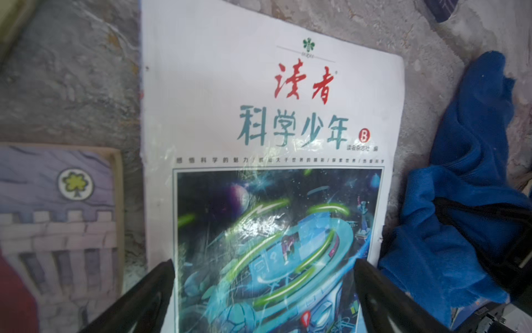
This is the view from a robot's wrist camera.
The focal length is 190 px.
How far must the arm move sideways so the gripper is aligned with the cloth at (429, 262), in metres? 0.138 metres right.
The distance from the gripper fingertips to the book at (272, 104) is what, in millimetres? My estimate: 90 millimetres.
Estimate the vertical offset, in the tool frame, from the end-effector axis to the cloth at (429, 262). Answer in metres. Move the gripper 0.051 metres down.
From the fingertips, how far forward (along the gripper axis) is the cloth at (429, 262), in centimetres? 4.1 centimetres.
